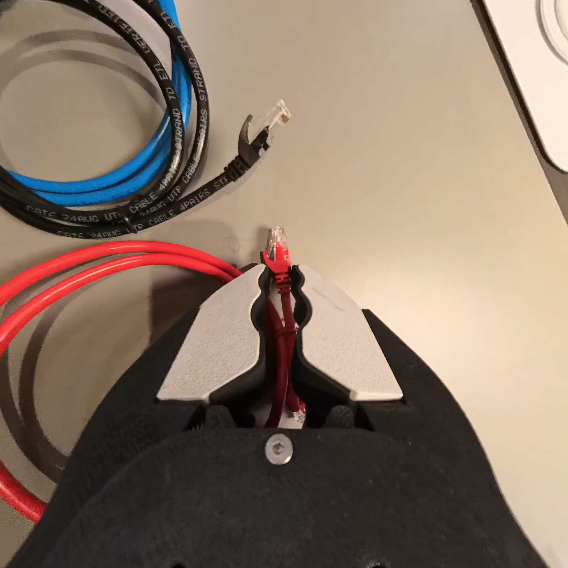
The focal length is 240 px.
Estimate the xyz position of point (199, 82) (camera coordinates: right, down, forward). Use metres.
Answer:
(-0.042, -0.101, 0.120)

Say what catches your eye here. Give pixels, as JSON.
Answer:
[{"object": "red cord", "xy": [278, 258]}]

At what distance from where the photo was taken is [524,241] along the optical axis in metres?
0.186

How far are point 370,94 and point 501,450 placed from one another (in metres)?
0.272

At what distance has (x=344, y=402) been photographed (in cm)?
6.4

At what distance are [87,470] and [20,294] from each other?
0.122 m

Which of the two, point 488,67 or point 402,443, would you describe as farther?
point 488,67

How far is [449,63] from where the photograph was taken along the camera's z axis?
18.0 centimetres

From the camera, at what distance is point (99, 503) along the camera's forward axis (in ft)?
0.139

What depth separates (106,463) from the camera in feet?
0.167

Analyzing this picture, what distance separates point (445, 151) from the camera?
0.177 m

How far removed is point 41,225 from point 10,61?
0.301 feet

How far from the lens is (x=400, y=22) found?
0.174 m

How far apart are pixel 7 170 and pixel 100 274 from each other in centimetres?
7.6

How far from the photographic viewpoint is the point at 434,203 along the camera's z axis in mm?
173

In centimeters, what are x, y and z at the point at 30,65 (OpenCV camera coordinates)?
(-13.6, -11.7, 12.8)

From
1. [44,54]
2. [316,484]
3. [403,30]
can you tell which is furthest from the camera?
[403,30]

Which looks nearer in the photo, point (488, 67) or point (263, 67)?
point (263, 67)
